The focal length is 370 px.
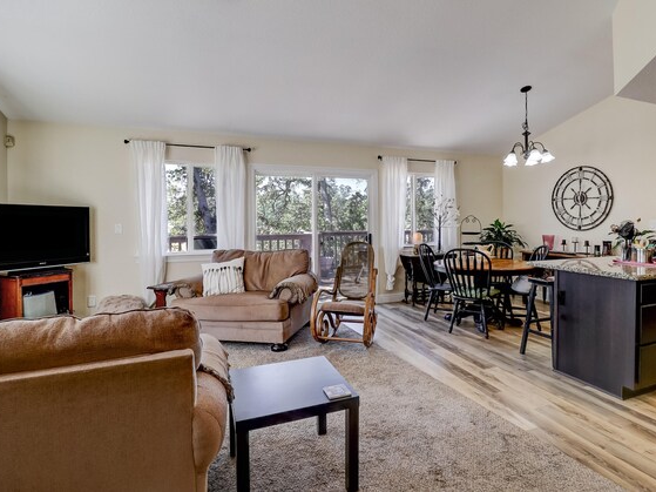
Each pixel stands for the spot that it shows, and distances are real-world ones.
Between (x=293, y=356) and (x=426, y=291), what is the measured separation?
10.0 feet

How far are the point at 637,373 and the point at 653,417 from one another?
277 mm

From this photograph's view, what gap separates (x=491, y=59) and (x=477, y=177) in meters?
2.83

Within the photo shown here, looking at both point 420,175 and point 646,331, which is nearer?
point 646,331

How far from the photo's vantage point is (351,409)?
1614 millimetres

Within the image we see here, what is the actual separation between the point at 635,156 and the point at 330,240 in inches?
158

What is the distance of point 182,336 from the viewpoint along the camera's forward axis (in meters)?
1.23

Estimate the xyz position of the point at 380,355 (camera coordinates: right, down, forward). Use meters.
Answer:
(0.48, 0.99, 3.36)

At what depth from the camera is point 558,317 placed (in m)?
2.84

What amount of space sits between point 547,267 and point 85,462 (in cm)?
299

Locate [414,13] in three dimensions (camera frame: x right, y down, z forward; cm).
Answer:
(70, -186, 296)

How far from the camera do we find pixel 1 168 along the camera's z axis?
13.1ft

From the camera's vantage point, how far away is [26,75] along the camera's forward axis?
345 cm

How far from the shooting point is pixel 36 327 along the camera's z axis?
117 cm

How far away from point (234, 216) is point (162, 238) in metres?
0.88

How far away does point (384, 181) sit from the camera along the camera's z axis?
18.3ft

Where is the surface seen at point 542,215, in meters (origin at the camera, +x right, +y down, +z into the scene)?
(3.32, -0.47, 5.65)

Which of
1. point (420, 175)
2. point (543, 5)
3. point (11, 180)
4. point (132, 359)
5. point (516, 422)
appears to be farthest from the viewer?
point (420, 175)

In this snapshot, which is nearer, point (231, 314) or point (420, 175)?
point (231, 314)

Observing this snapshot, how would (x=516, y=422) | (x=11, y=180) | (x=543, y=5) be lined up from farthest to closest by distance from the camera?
(x=11, y=180) → (x=543, y=5) → (x=516, y=422)

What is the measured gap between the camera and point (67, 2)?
268 centimetres

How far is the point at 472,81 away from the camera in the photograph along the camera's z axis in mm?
3996

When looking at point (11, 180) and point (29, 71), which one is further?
point (11, 180)
